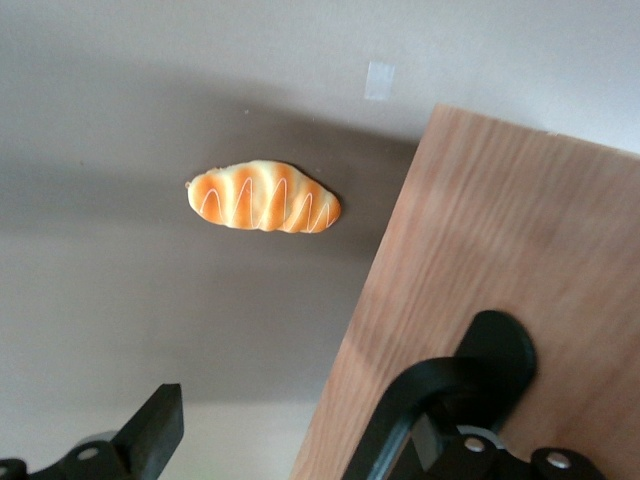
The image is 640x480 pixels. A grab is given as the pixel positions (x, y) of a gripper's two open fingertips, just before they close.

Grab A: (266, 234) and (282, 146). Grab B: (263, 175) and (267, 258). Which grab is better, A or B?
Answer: A

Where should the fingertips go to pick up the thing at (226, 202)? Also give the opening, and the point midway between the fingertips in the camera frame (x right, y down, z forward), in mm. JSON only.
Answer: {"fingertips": [[261, 232], [276, 148]], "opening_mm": 80, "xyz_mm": [-49, -49, 351]}

